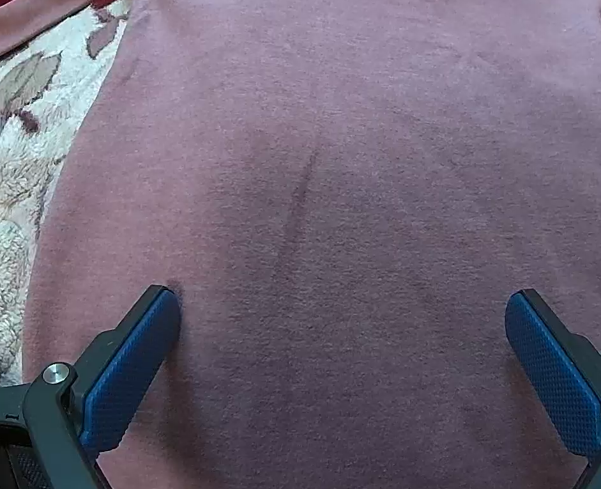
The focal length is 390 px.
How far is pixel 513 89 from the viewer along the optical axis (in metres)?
0.16

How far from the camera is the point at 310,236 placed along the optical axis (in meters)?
0.13

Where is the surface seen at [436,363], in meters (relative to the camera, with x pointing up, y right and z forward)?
(-0.038, 0.041, 0.113)

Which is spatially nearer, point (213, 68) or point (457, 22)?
point (213, 68)

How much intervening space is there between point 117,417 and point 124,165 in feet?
0.32

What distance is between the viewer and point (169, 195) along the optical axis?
0.447ft

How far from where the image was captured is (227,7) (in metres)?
0.18

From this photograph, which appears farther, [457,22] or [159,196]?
[457,22]

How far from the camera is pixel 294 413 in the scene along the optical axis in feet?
0.36

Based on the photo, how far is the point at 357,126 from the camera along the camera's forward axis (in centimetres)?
14.7

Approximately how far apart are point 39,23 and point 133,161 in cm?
21.8

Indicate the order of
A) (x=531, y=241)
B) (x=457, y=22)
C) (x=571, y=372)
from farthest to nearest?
1. (x=457, y=22)
2. (x=531, y=241)
3. (x=571, y=372)

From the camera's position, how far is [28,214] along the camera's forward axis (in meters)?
0.15

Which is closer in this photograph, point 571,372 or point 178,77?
point 571,372

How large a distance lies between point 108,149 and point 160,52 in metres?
0.06

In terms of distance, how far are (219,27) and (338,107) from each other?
3.13 inches

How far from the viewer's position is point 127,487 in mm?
100

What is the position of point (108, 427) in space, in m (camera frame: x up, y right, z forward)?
(-0.042, -0.043, 0.074)

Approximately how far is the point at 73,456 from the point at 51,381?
25 mm

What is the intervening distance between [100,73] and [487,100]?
203 mm

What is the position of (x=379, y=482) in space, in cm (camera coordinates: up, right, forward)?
(-7.2, 2.1, 10.1)

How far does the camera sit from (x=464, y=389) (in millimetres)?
109

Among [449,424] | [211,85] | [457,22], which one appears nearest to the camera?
[449,424]
